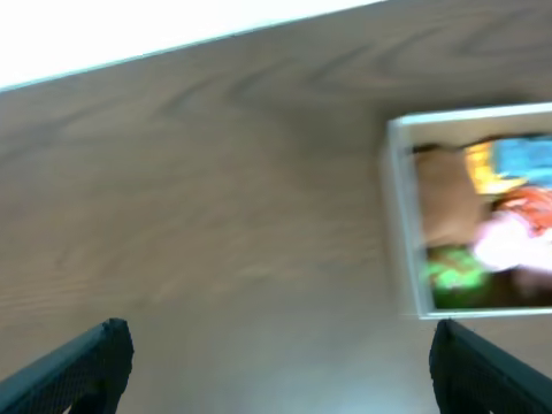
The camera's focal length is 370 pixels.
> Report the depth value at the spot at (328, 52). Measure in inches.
20.2 inches
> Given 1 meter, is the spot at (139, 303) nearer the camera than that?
yes
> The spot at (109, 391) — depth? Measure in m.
0.088 meters
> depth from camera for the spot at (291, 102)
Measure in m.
0.500 meters
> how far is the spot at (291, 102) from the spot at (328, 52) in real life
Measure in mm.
91 millimeters
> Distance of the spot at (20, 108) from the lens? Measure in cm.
55.6 centimeters
